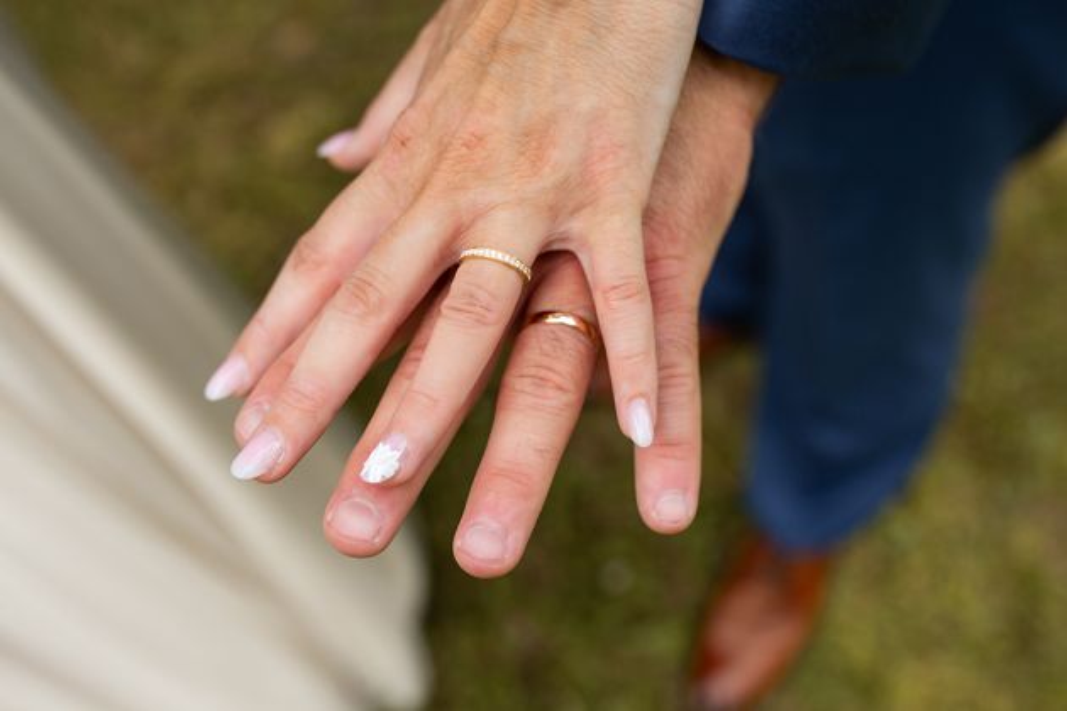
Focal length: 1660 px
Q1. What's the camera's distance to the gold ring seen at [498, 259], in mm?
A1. 418 mm

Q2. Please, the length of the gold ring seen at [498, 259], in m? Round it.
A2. 0.02 m

